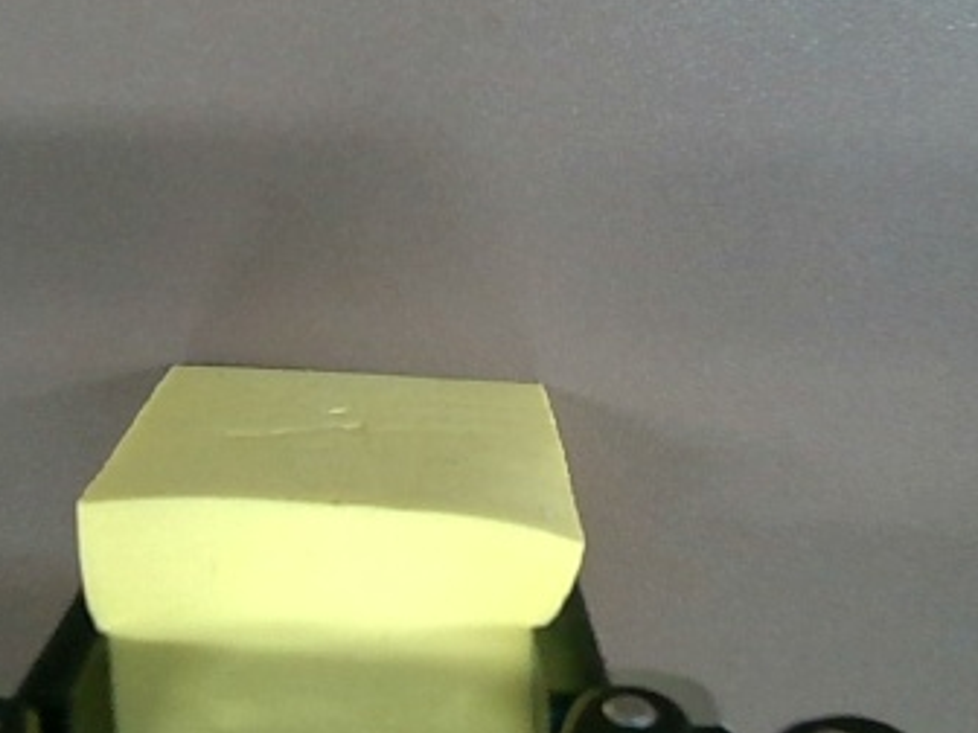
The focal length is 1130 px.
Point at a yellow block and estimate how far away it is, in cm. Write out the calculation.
Location: (324, 554)
Opposite edges: (106, 631), (528, 631)
Size in the image = 528 - 106 = 422 px
True size ≈ 5.1 cm
Distance from the camera = focal length * true size / size in the image = 1130 * 5.1 / 422 = 13.7 cm
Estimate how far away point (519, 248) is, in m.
0.185
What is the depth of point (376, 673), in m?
0.133
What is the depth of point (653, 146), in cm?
18.2
